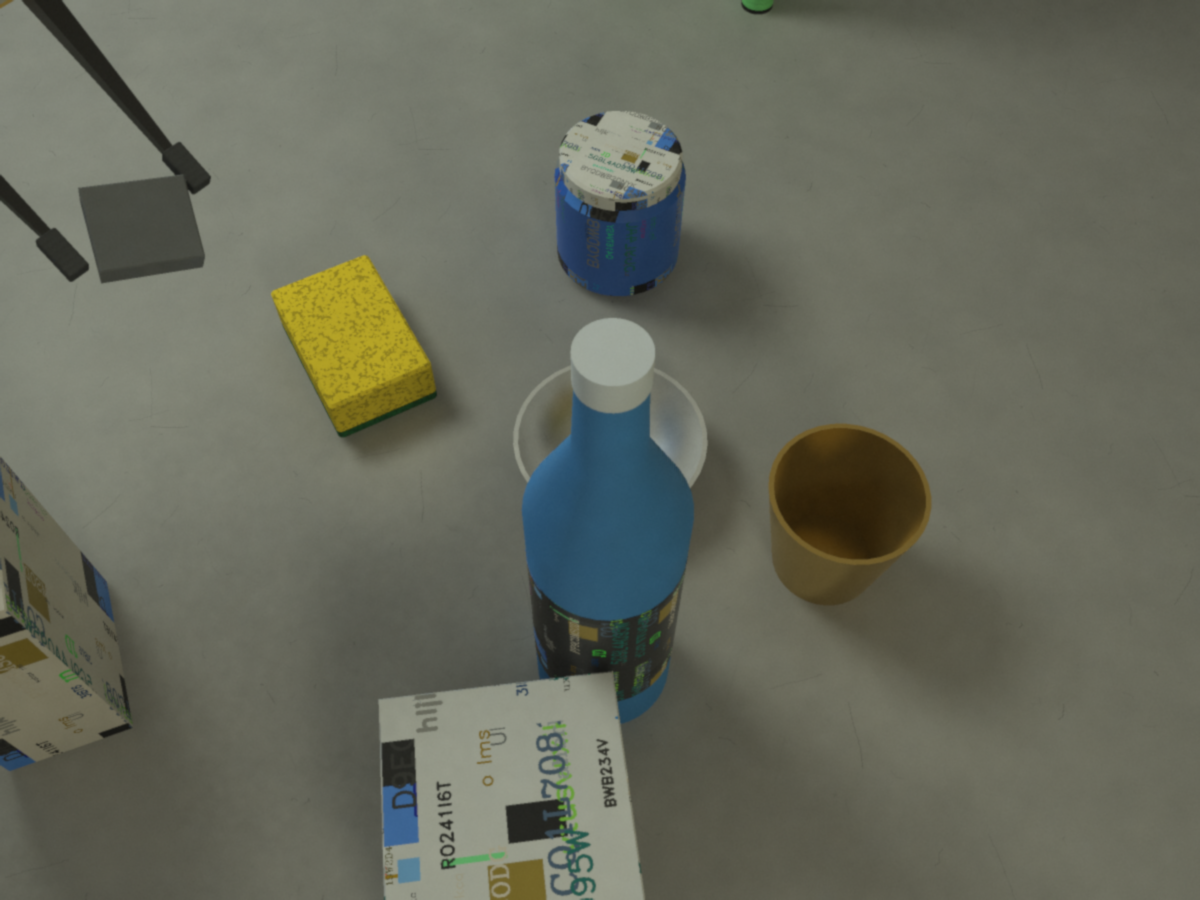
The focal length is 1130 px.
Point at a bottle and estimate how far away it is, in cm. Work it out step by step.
Location: (608, 527)
Opposite edges: (522, 505), (691, 532)
Span in the image = sqrt((691 - 522)^2 + (532 - 505)^2) = 171 px
Actual span: about 7.4 cm
Distance from the camera = focal length * actual span / span in the image = 1130 * 7.4 / 171 = 48.9 cm
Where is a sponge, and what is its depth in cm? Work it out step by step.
Location: (355, 345)
Opposite edges: (320, 272), (392, 416)
Span in the image = sqrt((392 - 320)^2 + (416 - 272)^2) = 161 px
Actual span: about 11.2 cm
Distance from the camera = focal length * actual span / span in the image = 1130 * 11.2 / 161 = 78.6 cm
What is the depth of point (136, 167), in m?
0.862
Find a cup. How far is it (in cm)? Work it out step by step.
Location: (843, 510)
Opposite edges: (846, 424), (854, 597)
Span in the image = sqrt((854 - 846)^2 + (597 - 424)^2) = 173 px
Actual span: about 9.9 cm
Distance from the camera = focal length * actual span / span in the image = 1130 * 9.9 / 173 = 64.7 cm
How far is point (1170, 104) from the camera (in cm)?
90.9
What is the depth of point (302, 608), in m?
0.673
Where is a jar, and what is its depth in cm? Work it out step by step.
Location: (619, 202)
Opposite edges: (620, 111), (620, 295)
Span in the image = 295 - 111 = 184 px
Actual span: about 12.2 cm
Distance from the camera = focal length * actual span / span in the image = 1130 * 12.2 / 184 = 74.9 cm
